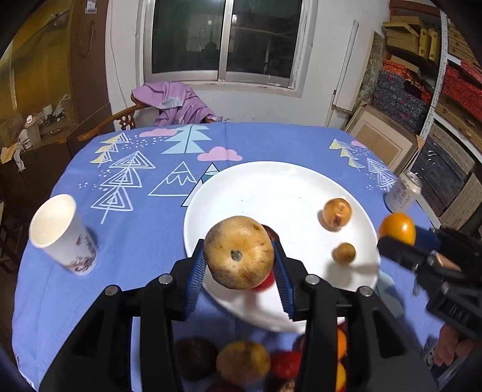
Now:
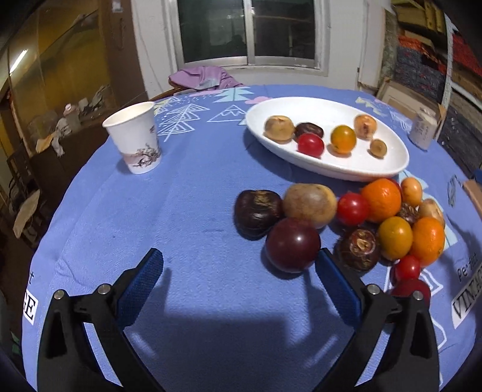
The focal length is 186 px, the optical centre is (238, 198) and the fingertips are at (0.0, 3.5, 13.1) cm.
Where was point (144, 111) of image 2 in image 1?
[65, 229]
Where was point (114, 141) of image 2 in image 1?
[46, 252]
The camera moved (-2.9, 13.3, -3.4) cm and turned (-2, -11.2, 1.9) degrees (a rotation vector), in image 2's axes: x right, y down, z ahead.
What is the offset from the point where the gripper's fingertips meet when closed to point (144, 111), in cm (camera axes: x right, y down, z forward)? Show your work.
In image 1: (65, 229)
Lens distortion: too large to triangulate
Depth by eye ≈ 18.0 cm
Right of the camera ≈ -10.9 cm
Down from the camera ≈ -10.2 cm
From the fingertips = (right, down, depth) − fingertips = (-10.9, -10.2, 18.0) − (0.0, 3.5, 13.1) = (-10.9, -13.7, 4.9) cm
Between the fingers? no
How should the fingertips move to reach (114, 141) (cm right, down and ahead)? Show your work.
In image 1: (46, 252)
Lens distortion: too large to triangulate
Depth by eye ≈ 19.0 cm
Right of the camera ≈ -15.8 cm
Down from the camera ≈ -7.3 cm
From the fingertips = (right, down, depth) − fingertips = (-15.8, -7.3, 19.0) − (0.0, 3.5, 13.1) = (-15.8, -10.8, 5.9) cm
Between the fingers? no
